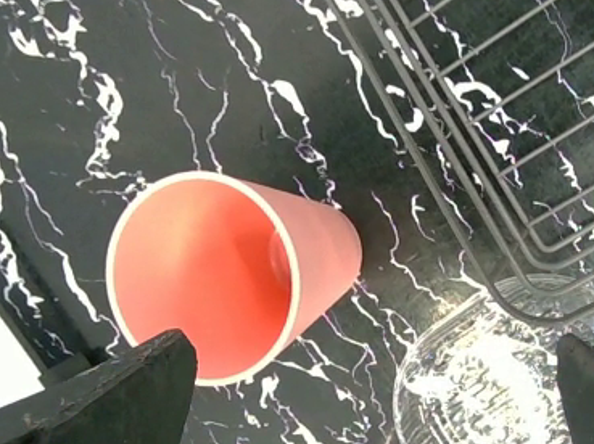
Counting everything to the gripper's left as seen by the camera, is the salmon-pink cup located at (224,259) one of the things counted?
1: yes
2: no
1
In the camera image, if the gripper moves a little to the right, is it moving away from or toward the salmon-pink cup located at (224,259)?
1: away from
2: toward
1
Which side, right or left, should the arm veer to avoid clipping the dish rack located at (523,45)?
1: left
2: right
1
